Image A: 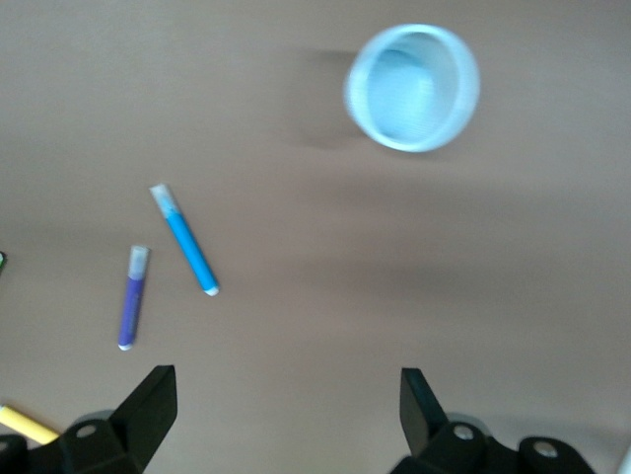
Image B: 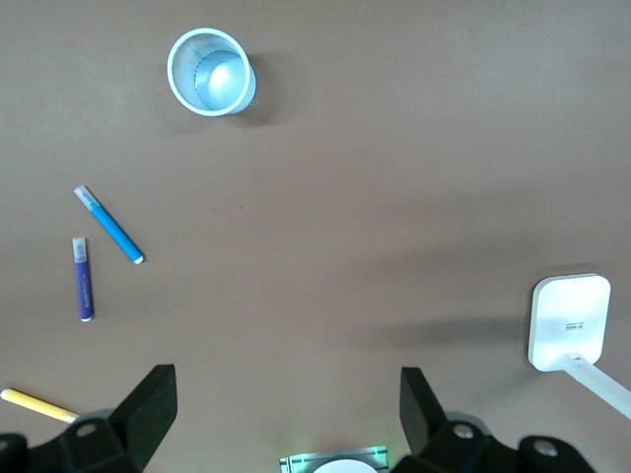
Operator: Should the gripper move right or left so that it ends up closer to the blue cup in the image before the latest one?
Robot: right
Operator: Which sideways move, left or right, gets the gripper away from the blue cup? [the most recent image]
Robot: right
